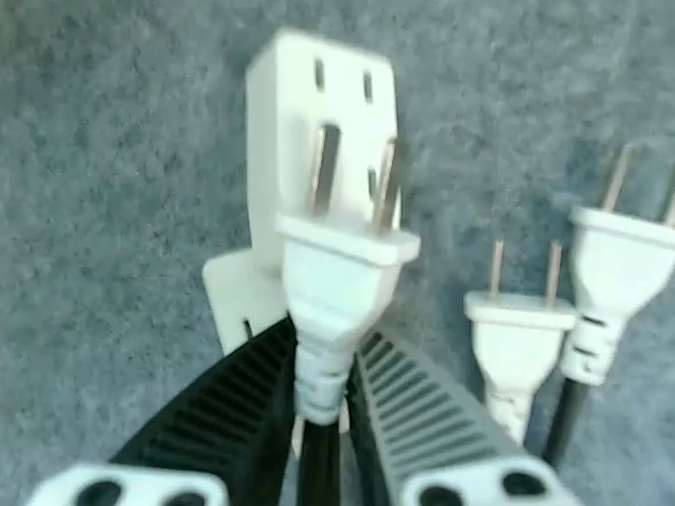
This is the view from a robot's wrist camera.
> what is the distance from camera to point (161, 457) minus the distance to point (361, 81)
-0.038m
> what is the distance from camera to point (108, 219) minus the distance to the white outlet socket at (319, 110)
0.042m
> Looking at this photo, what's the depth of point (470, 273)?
0.133m
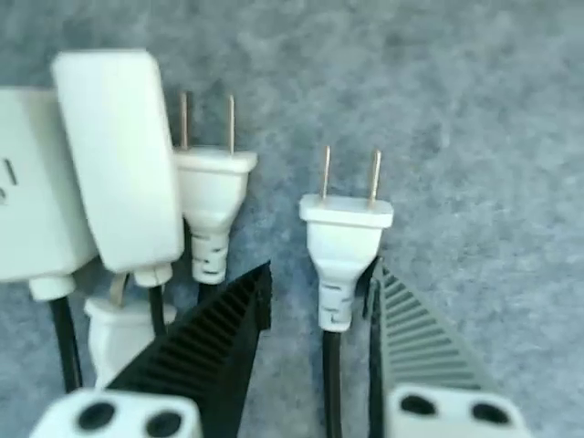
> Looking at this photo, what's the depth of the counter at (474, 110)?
0.112m
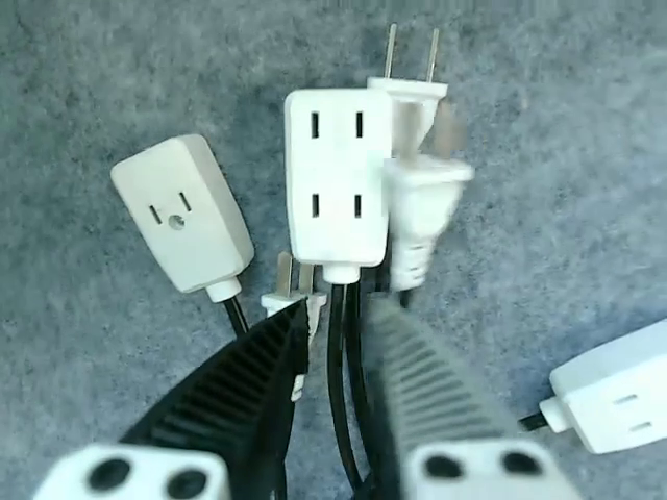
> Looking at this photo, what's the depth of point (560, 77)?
0.153m
